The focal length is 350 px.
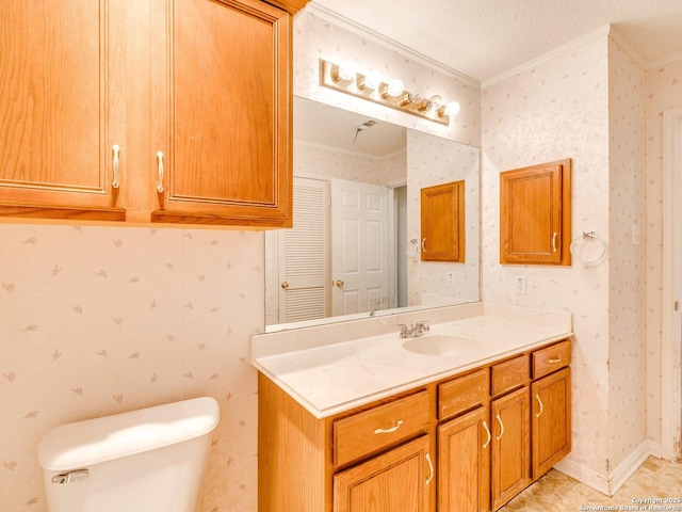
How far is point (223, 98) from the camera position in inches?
41.0

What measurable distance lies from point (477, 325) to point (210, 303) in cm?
152

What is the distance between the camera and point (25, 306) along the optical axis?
1053 millimetres

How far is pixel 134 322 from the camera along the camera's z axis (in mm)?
1221

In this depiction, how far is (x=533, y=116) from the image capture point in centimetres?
213

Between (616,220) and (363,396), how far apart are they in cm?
173

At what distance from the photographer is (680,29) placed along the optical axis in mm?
1820

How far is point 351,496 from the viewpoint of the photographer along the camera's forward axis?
1099mm

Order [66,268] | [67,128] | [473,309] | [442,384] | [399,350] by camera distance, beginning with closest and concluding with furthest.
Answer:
[67,128] < [66,268] < [442,384] < [399,350] < [473,309]

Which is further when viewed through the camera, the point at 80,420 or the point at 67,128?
the point at 80,420

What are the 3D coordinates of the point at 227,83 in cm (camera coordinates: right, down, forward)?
(-34, -51, 105)

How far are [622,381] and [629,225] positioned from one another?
88 cm

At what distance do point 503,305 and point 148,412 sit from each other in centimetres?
202

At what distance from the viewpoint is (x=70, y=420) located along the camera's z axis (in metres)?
1.12

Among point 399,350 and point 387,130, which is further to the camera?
point 387,130

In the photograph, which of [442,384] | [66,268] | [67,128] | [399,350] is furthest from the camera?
[399,350]

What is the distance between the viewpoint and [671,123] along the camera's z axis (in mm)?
2098

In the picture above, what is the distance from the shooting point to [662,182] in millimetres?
2127

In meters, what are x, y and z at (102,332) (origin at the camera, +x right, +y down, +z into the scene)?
(-0.79, 0.25, 1.17)

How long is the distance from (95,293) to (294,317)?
76 cm

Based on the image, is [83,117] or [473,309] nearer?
[83,117]

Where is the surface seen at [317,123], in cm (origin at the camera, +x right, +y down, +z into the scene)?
(-11, -62, 166)

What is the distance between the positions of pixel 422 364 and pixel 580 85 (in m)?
1.76
